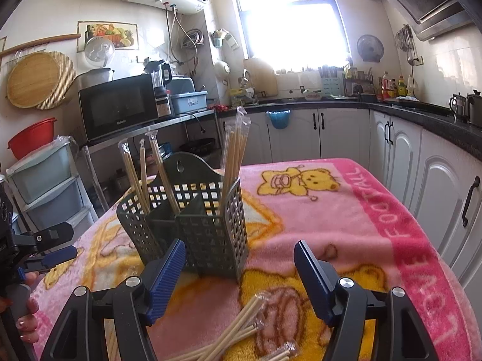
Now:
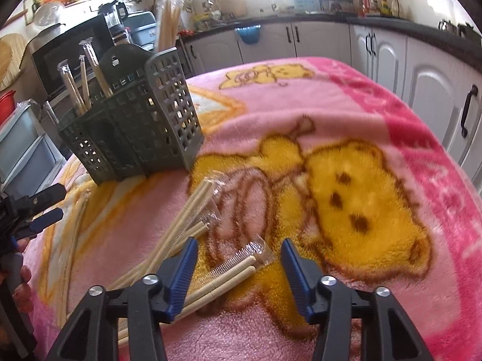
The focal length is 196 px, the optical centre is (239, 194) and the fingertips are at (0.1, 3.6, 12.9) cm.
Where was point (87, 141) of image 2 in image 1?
[147, 233]
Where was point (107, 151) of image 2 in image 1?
[165, 247]
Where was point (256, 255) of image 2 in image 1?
[290, 350]
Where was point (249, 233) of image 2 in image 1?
[285, 336]
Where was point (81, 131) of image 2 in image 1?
[143, 225]
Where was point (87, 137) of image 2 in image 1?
[148, 231]
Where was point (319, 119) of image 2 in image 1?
[341, 247]
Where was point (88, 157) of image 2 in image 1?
[142, 244]
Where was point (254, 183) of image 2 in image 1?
[290, 300]
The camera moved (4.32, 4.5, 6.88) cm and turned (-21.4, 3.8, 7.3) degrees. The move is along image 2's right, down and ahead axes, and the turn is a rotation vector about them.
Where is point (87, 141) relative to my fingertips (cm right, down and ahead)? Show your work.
Match in image 1: (147, 233)
Lens distortion: too large to triangulate
Depth ≈ 17.8 cm
Right of the camera ≈ -18.5 cm
Down from the camera ≈ -6.5 cm
From the fingertips = (right, down, depth) - fingertips = (-18.5, -6.5, 17.8) - (0.1, 3.6, 12.9) = (-18.6, -10.1, 4.9) cm
Between the fingers? no
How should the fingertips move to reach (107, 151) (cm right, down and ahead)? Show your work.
Match in image 1: (165, 247)
Lens distortion: too large to triangulate
Depth ≈ 19.1 cm
Right of the camera ≈ -15.8 cm
Down from the camera ≈ -5.2 cm
From the fingertips = (right, down, depth) - fingertips = (-15.8, -5.2, 19.1) - (0.1, 3.6, 12.9) = (-15.9, -8.8, 6.2) cm
Between the fingers? no
